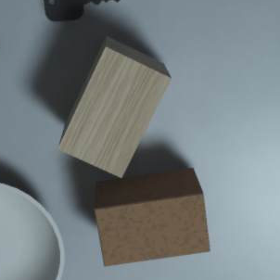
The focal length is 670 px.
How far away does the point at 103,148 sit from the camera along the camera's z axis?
417mm

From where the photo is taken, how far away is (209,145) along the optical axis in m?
0.484

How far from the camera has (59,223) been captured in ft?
1.624

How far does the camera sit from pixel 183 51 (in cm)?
46.6

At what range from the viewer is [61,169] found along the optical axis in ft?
1.588

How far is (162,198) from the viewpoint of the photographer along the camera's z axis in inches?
17.11

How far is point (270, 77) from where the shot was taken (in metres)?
0.473

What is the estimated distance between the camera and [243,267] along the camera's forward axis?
51.0cm

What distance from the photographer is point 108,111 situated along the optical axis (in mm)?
411
